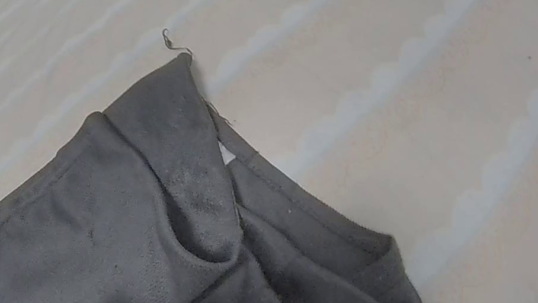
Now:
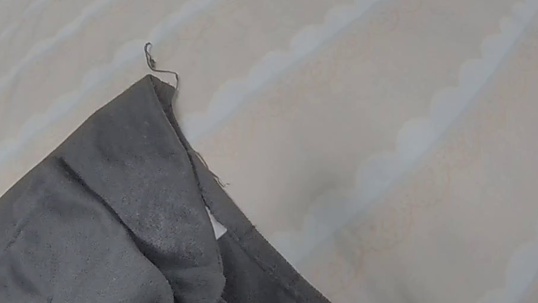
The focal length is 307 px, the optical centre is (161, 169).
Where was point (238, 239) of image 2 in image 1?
[245, 162]
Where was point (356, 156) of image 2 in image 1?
[336, 94]
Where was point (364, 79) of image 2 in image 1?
[341, 37]
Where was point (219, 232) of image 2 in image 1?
[229, 159]
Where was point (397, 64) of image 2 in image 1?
[369, 24]
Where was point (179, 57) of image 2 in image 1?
[191, 37]
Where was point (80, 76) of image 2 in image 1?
[110, 60]
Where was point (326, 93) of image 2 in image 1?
[310, 51]
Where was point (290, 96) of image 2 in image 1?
[281, 56]
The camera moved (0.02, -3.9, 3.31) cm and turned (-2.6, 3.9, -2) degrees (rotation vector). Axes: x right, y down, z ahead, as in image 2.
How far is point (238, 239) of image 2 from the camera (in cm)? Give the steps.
In image 1: (245, 162)
Lens distortion: small
With the camera's turn undone = (245, 162) rotated by (2.6, -3.9, 2) degrees = (223, 151)
Shift in y = 151 − 239 = -88 px
Pixels from centre = 151 − 169 = -18 px
Depth = (focal length × move down − pixels from centre × move ahead) ÷ shift = (307 × (-3.9) − (-18) × 3.31) ÷ (-88) = (-1197.3 − (-59.58)) ÷ (-88) = -1137.72 ÷ (-88) = 12.9 cm
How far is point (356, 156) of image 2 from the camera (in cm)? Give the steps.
In image 1: (336, 94)
Lens distortion: too large to triangulate
Depth ≈ 12.2 cm
